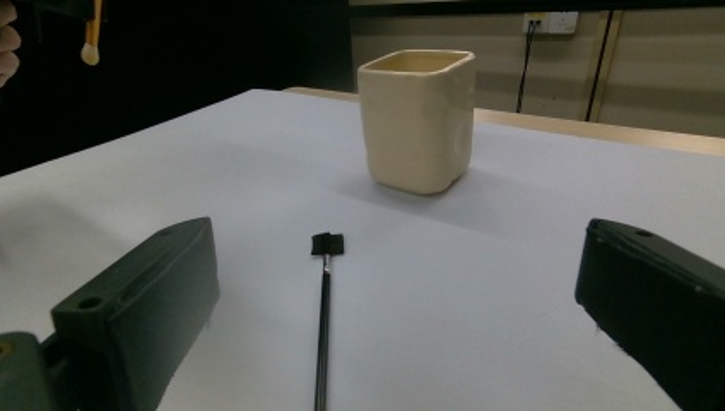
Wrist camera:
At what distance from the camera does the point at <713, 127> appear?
1.190m
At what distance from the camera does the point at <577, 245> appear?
0.262m
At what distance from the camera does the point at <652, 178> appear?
0.323m
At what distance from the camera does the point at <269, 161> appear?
0.441m
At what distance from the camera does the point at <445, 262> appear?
0.262m
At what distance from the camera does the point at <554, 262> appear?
0.250m
